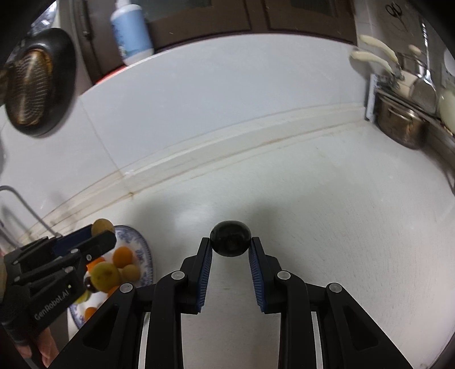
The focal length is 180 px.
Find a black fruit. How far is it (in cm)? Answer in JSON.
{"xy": [230, 242], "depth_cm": 11.1}
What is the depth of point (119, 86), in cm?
21.3
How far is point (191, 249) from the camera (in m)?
0.235
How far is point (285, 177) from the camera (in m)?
0.297
